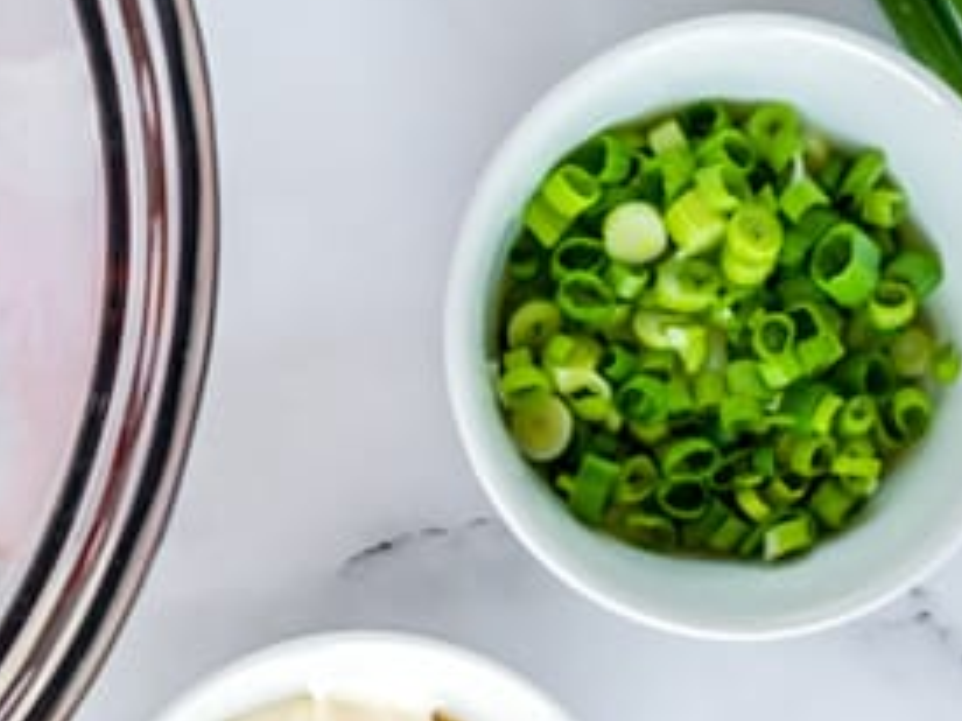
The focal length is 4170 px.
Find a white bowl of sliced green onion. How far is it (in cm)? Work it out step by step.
Pixel: (746, 323)
Opposite edges: (662, 624), (830, 29)
Span in pixels = sqrt((830 - 662)^2 + (624 - 29)^2) = 618 px
True span: about 9.1 cm
Distance = focal length * true span / span in pixels = 4170 * 9.1 / 618 = 61.4 cm
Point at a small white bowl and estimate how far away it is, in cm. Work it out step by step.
Pixel: (960, 309)
Opposite edges: (750, 638), (813, 22)
Span in pixels = sqrt((813 - 750)^2 + (638 - 22)^2) = 619 px
True span: about 9.0 cm
Distance = focal length * true span / span in pixels = 4170 * 9.0 / 619 = 60.6 cm
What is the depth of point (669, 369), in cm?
62.0
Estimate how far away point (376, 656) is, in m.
0.614
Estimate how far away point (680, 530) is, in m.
0.623
